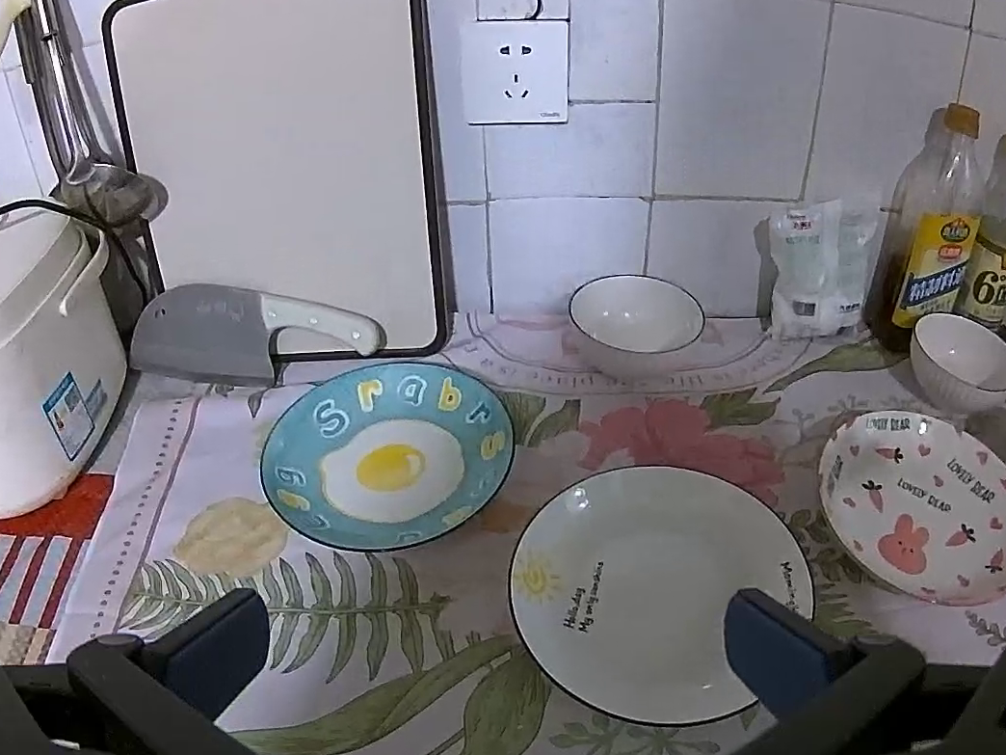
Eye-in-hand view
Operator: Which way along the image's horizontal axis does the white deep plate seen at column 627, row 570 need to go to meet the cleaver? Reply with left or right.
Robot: left
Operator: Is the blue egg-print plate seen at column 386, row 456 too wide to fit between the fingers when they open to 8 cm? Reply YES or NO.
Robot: YES
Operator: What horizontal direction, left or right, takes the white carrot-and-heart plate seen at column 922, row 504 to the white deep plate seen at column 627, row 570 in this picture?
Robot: left
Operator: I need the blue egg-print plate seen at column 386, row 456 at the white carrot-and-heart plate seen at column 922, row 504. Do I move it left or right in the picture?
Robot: right
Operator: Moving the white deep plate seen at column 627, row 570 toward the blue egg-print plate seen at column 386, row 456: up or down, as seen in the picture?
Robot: up
